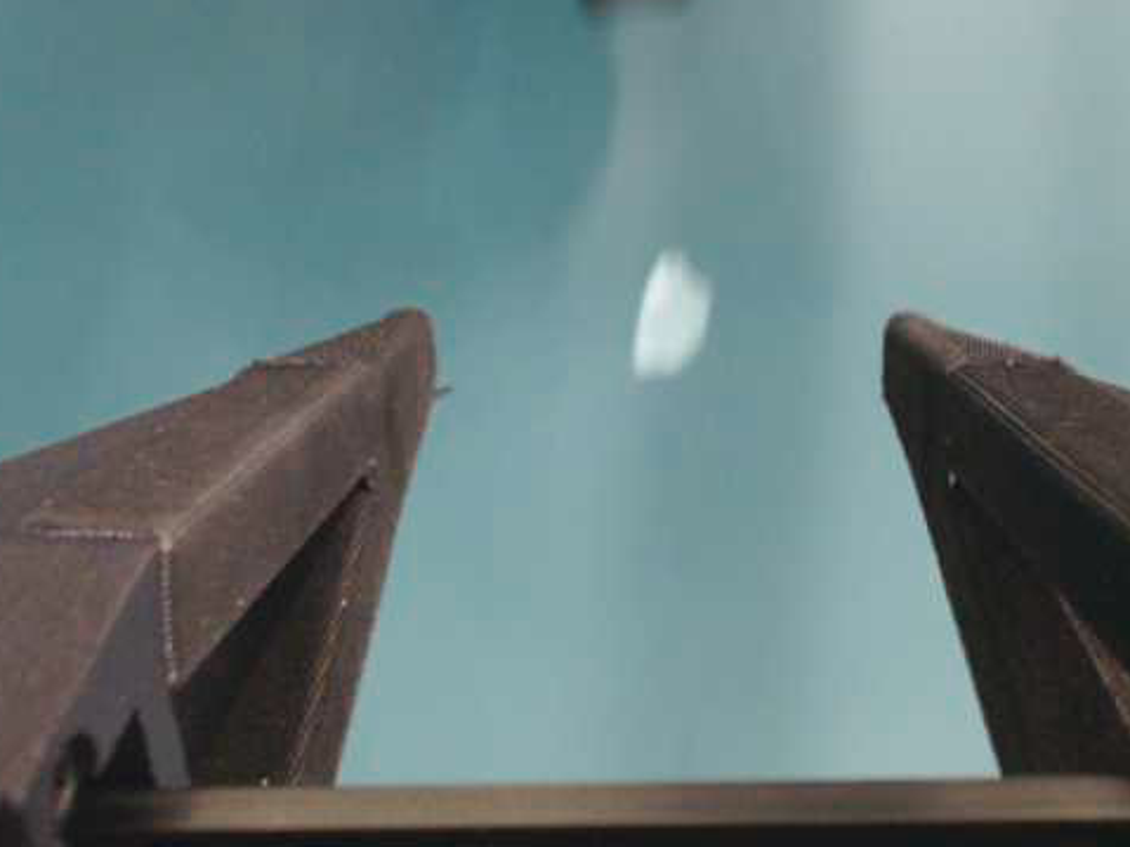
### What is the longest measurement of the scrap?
0.9 inches

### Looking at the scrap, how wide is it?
0.5 inches

